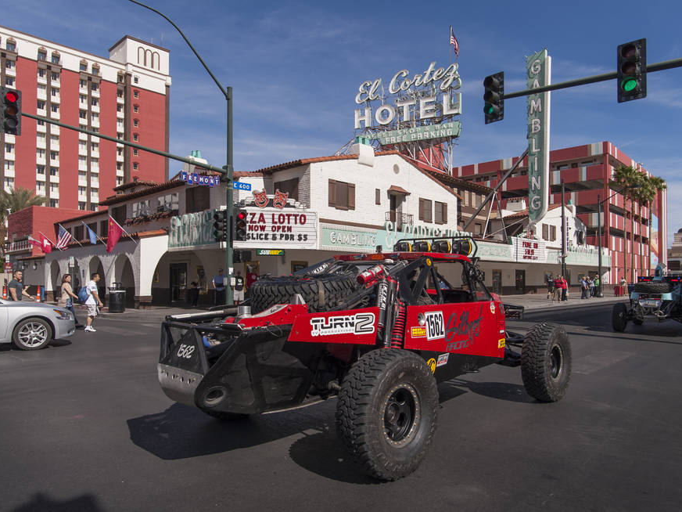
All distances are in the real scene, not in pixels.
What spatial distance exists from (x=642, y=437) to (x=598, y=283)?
39.6 m

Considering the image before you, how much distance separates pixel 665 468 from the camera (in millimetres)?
4089

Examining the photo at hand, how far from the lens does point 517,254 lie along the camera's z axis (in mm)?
35881

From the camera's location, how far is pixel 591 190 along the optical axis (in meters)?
57.8

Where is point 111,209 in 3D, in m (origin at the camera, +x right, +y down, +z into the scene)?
(-15.98, -3.25, 35.67)

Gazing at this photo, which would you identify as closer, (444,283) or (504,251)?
(444,283)

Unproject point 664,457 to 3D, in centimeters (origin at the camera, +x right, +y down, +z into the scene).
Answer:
(285, 177, 434)

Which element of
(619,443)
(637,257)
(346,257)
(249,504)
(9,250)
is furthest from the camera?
(637,257)

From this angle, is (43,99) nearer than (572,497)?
No

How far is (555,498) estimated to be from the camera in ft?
11.6

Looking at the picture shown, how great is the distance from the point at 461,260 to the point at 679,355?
7099 millimetres

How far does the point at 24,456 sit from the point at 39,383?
11.5ft

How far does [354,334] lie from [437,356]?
1.19 metres

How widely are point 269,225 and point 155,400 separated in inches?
654

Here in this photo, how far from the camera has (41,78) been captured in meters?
72.7

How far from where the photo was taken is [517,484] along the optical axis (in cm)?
377

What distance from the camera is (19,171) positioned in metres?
69.1

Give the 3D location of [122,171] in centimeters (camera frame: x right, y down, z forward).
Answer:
(-3404, -1324, 7973)

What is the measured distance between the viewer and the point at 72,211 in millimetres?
44862

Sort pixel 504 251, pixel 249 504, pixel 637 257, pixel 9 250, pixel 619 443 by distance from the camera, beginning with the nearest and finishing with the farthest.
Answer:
pixel 249 504 → pixel 619 443 → pixel 504 251 → pixel 9 250 → pixel 637 257

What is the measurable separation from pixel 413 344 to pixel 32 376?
262 inches

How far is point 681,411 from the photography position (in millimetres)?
5823
